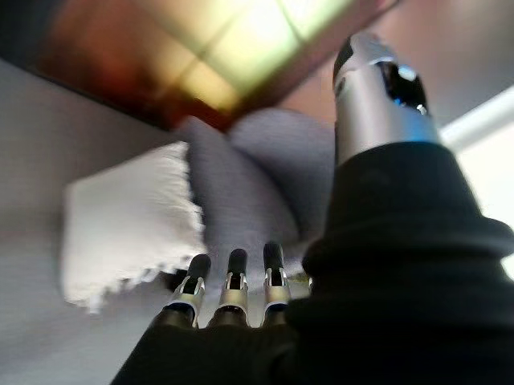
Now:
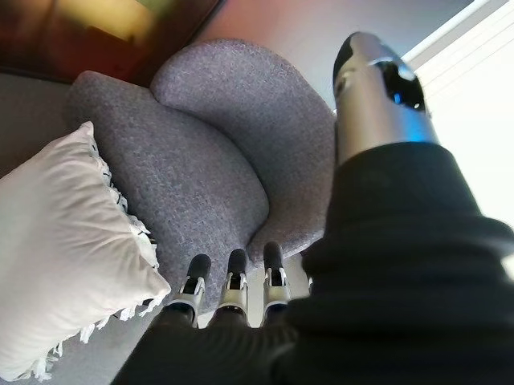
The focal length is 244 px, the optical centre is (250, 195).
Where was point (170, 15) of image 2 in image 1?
[250, 97]
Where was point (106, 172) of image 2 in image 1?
[187, 171]
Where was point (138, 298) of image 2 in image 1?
[182, 251]
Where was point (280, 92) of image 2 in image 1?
[323, 152]
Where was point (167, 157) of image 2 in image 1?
[228, 174]
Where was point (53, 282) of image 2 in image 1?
[135, 223]
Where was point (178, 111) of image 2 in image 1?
[241, 152]
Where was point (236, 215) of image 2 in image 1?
[267, 230]
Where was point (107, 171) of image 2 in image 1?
[187, 171]
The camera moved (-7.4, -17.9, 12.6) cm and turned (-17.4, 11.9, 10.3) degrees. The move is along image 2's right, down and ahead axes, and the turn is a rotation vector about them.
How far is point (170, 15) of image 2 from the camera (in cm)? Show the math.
In image 1: (250, 97)
Lens distortion: small
Corrected for the turn = (250, 97) rotated by (17.4, -11.9, -10.3) degrees = (163, -3)
Parallax in y = -3 - 15 = -18 px
Pixels from centre = -3 - 195 = -198 px
Depth = (focal length * move down - pixels from centre * move ahead) / parallax = (244 * (-17.9) - (-198) * 12.6) / (-18) = (-4367.6 - (-2494.8)) / (-18) = -1872.8 / (-18) = 104.0 cm
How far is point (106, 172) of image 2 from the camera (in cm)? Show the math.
In image 1: (187, 171)
Lens distortion: small
Corrected for the turn = (187, 171) rotated by (17.4, -11.9, -10.3) degrees = (110, 105)
Parallax in y = 105 - 172 = -67 px
Pixels from centre = 105 - 195 = -90 px
Depth = (focal length * move down - pixels from centre * move ahead) / parallax = (244 * (-17.9) - (-90) * 12.6) / (-67) = (-4367.6 - (-1134)) / (-67) = -3233.6 / (-67) = 48.3 cm
